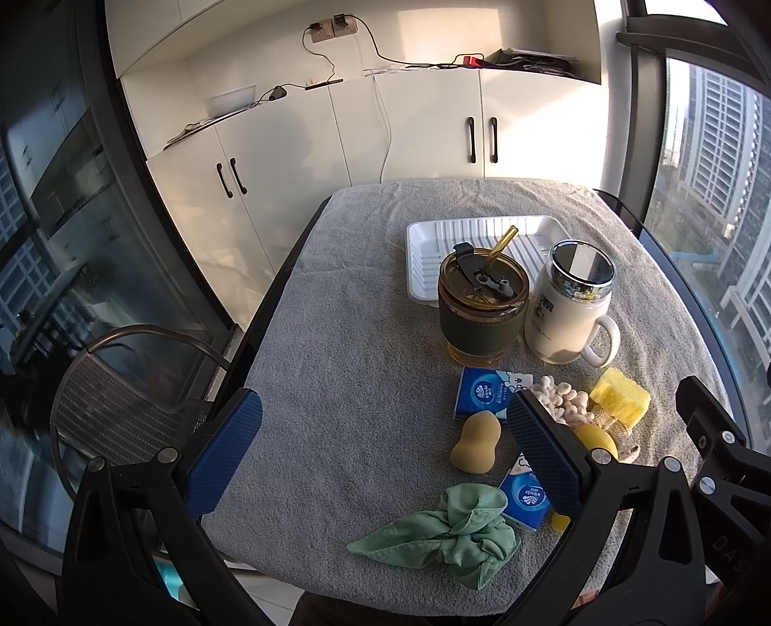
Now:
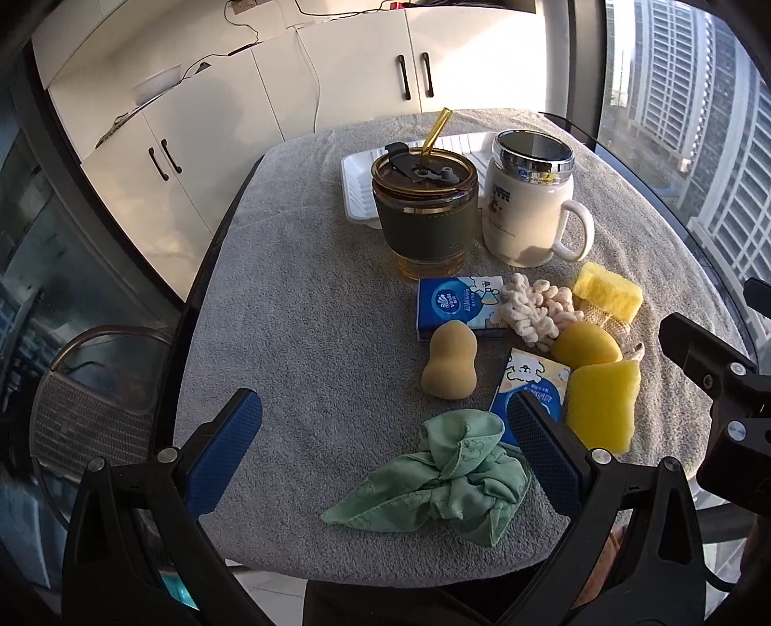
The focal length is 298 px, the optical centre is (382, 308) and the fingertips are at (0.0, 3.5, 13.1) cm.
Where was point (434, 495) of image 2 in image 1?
[443, 544]
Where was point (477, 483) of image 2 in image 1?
[477, 541]
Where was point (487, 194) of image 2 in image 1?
[535, 299]
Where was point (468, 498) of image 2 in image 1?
[468, 551]
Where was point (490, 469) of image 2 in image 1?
[489, 532]
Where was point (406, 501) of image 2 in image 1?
[420, 545]
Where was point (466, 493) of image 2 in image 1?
[467, 547]
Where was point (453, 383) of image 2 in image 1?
[475, 462]
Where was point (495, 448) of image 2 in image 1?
[497, 517]
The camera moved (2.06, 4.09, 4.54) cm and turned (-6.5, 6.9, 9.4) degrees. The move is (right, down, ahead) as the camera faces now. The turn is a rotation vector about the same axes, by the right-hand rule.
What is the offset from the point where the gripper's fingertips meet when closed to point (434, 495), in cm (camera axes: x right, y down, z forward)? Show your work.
In image 1: (443, 544)
Lens distortion: too large to triangulate
Estimated depth: about 14.9 cm
Right of the camera: about 3.1 cm
Down from the camera: about 11.1 cm
From the fingertips = (right, down, depth) - fingertips = (3.1, 11.1, 14.9) - (0.0, 3.5, 13.1) = (3.1, 7.6, 1.8) cm
If I closed now, would that point be between the fingertips? no
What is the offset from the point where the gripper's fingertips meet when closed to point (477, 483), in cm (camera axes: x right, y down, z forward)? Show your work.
In image 1: (477, 541)
Lens distortion: too large to triangulate
Estimated depth: about 14.5 cm
Right of the camera: about 5.5 cm
Down from the camera: about 10.2 cm
From the fingertips = (right, down, depth) - fingertips = (5.5, 10.2, 14.5) - (0.0, 3.5, 13.1) = (5.5, 6.7, 1.4) cm
If I closed now, would that point be between the fingertips? no
